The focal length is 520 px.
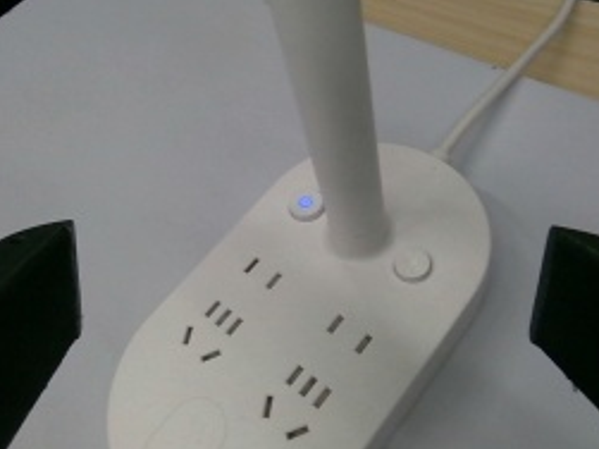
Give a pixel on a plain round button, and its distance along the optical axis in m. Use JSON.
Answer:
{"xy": [414, 266], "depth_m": 0.201}

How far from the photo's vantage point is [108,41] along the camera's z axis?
382mm

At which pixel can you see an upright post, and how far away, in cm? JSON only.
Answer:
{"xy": [332, 87], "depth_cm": 13.7}

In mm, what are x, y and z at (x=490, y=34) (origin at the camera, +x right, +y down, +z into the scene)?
(117, -117, 327)

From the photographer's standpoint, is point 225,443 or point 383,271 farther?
point 383,271

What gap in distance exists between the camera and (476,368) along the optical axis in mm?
208

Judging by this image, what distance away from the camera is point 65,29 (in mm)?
406

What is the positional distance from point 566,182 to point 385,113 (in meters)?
0.094

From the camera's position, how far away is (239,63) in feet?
1.097

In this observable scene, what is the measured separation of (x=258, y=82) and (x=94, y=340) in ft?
0.589

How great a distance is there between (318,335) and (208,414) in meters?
0.049

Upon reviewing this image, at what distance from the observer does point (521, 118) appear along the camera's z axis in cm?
26.8

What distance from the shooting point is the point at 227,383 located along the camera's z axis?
0.629ft

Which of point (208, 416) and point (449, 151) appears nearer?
point (208, 416)

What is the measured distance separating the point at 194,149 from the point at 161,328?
0.416 ft

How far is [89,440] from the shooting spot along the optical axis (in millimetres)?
221

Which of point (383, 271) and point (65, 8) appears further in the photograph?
point (65, 8)

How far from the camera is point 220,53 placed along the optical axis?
1.132 feet

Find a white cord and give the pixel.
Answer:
[514,68]

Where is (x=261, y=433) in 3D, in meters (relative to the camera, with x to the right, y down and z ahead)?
(-0.014, 0.072, 0.180)
